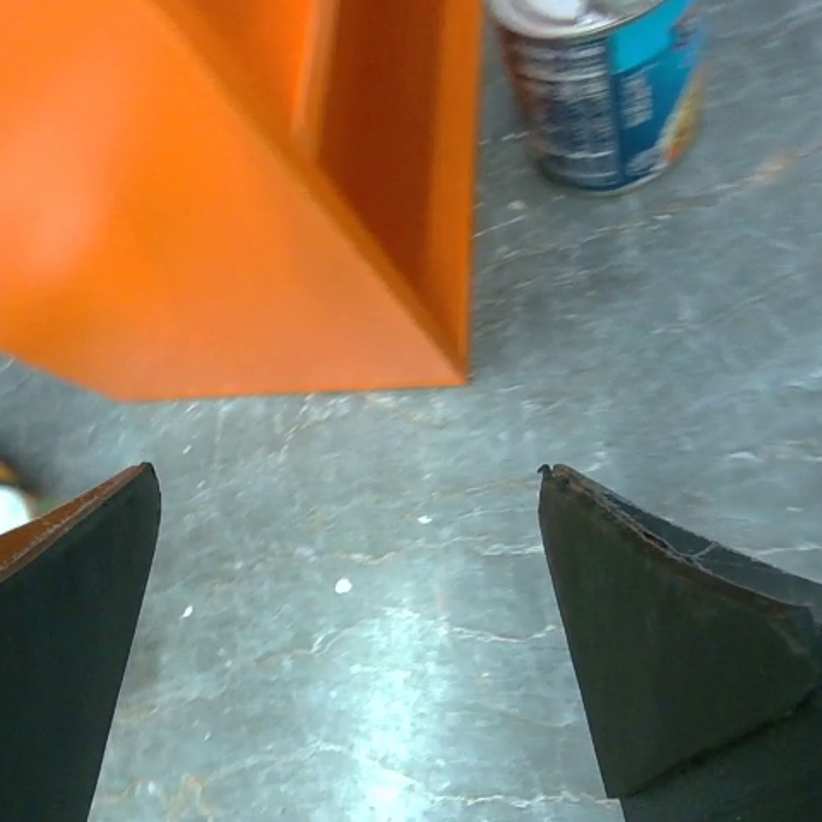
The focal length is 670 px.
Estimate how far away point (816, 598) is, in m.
0.080
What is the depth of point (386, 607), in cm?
33.3
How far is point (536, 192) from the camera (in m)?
0.363
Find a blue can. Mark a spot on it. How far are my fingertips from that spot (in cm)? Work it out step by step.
Where the fingertips would meet: pixel (346, 488), depth: about 14.9 cm
Blue can: pixel (607, 77), depth: about 26.9 cm
Forward = object depth - fingertip depth = 26.9 - 14.9 = 12.0 cm
Right of the fingertips: about 10.4 cm
Down from the fingertips: about -15.3 cm
Total distance = sqrt(forward^2 + right^2 + down^2) = sqrt(12.0^2 + 10.4^2 + (-15.3)^2) = 22.1 cm
